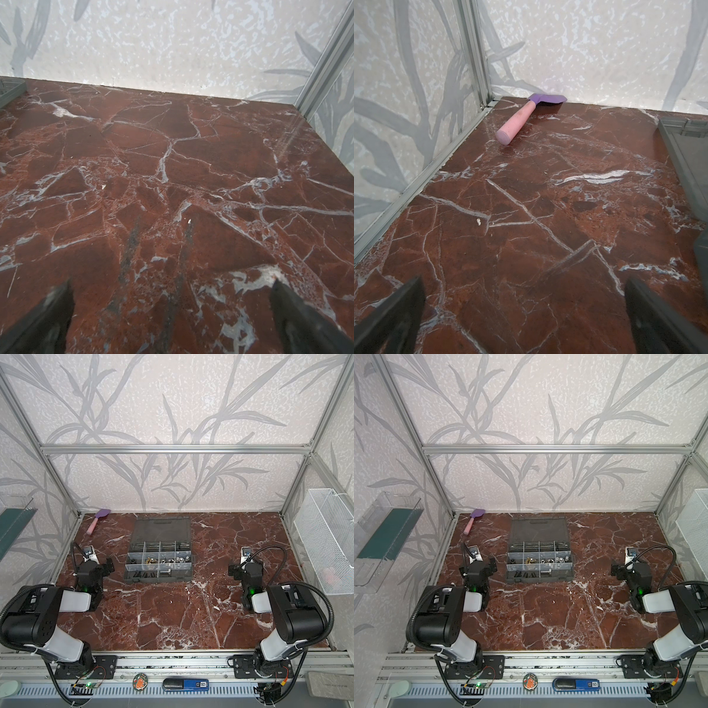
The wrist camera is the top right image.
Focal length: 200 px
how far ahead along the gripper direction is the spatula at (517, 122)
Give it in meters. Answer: 0.263 meters
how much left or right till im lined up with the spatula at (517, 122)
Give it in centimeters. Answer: Left 1.0 centimeters
